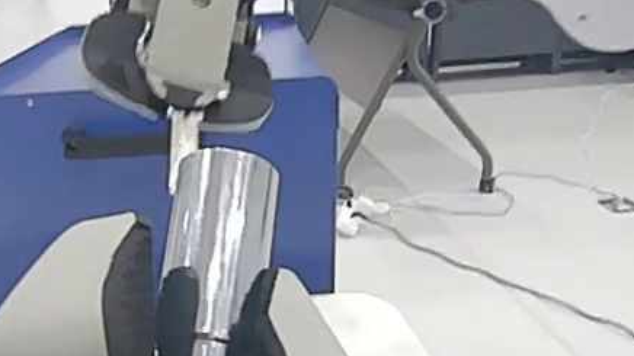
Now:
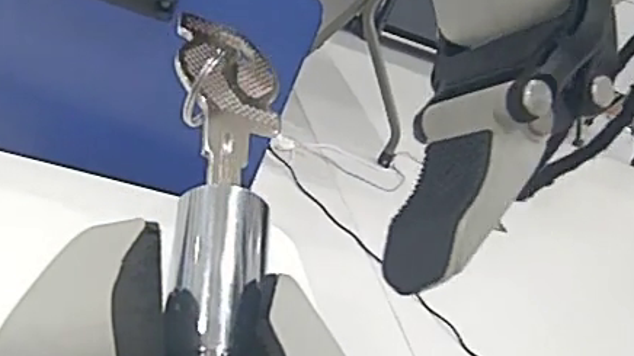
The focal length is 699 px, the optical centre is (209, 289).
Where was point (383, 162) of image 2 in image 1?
[485, 188]
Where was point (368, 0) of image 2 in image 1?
[407, 48]
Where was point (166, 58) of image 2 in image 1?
hidden
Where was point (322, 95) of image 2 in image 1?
[400, 149]
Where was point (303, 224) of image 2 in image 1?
[421, 279]
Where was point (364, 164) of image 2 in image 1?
[466, 198]
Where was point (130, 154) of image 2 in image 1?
hidden
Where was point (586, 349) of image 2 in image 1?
out of view
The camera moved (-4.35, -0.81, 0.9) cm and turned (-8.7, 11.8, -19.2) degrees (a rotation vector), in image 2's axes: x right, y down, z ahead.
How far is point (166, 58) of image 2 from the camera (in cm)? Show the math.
Match in image 1: hidden, so can't triangulate
Depth by eye ≈ 66.6 cm
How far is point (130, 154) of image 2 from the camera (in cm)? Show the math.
Match in image 1: hidden, so can't triangulate
Depth by eye ≈ 72.4 cm
